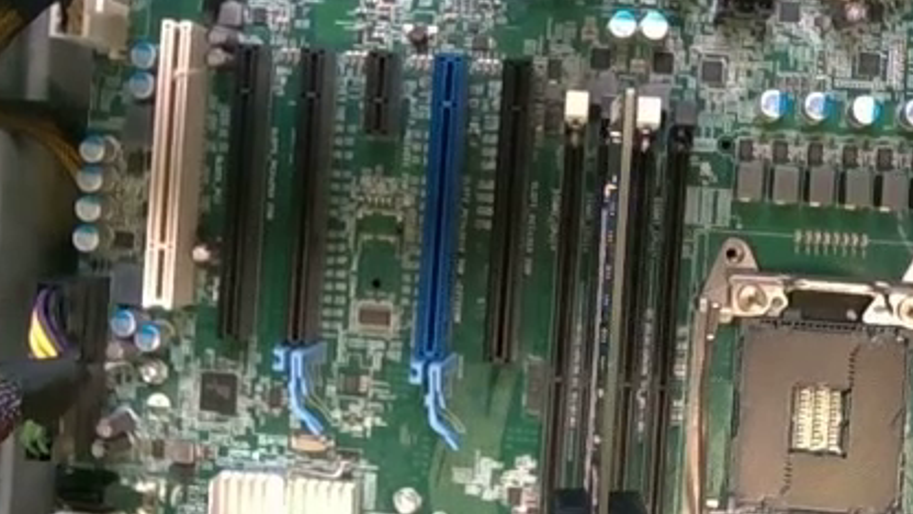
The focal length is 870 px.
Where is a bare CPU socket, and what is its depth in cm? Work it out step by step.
Location: (819, 411)
Opposite edges: (738, 419), (903, 429)
Apparent span = sqrt((903 - 738)^2 + (429 - 419)^2) = 165 px
True span: about 4.9 cm
Depth = focal length * true span / apparent span = 870 * 4.9 / 165 = 25.8 cm
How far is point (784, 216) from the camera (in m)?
0.26
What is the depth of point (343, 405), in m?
0.27
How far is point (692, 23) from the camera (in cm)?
26.1
